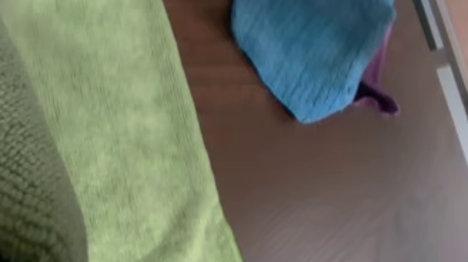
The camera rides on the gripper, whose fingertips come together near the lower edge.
(1) teleop check: sideways distance from claw to the blue cloth near (311, 13)? [centimetres] Just the number. Count left as positive.
Solution: -4.5
(2) How far away along the pointing direction is the blue cloth near (311, 13) from the gripper fingertips? [centimetres] Just the number.
Solution: 34.8
